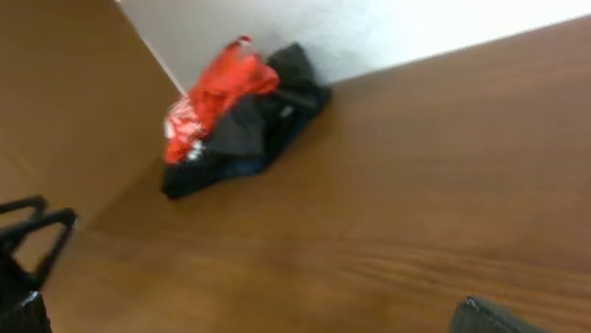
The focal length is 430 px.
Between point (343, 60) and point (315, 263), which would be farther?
point (343, 60)

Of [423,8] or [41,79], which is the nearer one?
[423,8]

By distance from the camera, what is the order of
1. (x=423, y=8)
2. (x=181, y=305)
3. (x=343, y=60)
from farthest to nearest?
(x=343, y=60) > (x=423, y=8) > (x=181, y=305)

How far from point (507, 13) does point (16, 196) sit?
961 millimetres

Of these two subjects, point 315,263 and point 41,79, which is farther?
point 41,79

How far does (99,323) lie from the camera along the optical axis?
0.539 meters

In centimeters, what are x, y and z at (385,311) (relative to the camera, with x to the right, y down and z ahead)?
(6.7, 10.9, 33.5)

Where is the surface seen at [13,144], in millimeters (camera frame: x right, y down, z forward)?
(-618, -47, 877)

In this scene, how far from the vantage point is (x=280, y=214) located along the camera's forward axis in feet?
1.734

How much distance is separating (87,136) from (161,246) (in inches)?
19.65

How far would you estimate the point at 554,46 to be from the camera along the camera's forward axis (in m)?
0.521

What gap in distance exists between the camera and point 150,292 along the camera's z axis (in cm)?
53.7

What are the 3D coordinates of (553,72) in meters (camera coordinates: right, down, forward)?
(0.271, -0.100, 0.480)

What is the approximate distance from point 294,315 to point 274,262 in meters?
0.086

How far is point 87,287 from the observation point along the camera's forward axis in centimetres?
64.8

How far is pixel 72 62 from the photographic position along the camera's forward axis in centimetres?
96.1

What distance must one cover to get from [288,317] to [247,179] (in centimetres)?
31.7

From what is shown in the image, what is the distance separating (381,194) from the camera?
46.0cm

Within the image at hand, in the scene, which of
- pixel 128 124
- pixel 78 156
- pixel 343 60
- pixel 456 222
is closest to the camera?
pixel 456 222

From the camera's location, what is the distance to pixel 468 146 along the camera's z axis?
0.452 m

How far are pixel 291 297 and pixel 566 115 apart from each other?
0.301m

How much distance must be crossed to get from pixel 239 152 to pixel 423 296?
14.85 inches

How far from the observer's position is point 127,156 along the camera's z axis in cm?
103.7
